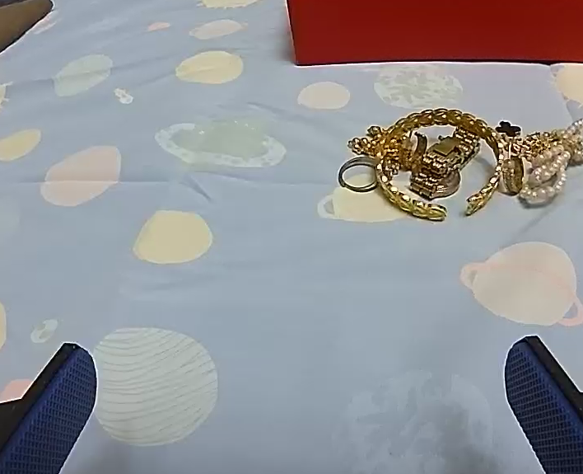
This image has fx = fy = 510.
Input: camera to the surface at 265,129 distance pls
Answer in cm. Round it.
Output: About 26 cm.
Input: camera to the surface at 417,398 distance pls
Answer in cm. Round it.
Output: About 16 cm.
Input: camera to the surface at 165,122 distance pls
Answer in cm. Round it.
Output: About 28 cm.
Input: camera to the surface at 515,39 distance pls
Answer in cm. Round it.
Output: About 28 cm.
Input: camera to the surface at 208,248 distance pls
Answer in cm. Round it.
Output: About 21 cm.
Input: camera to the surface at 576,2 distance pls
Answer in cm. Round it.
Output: About 25 cm.
